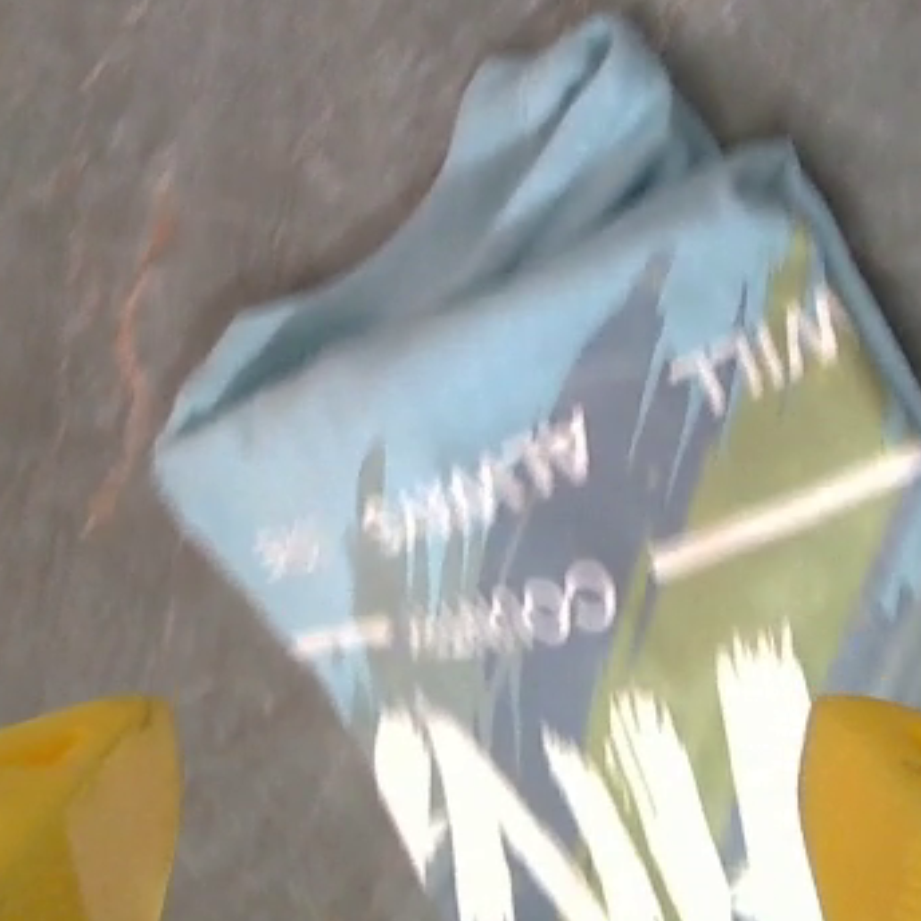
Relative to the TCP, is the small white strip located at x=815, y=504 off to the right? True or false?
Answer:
True.
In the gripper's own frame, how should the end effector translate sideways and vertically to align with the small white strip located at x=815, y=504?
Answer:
Right by 0.065 m, down by 0.046 m.
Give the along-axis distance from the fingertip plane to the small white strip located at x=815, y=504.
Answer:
0.105 m.
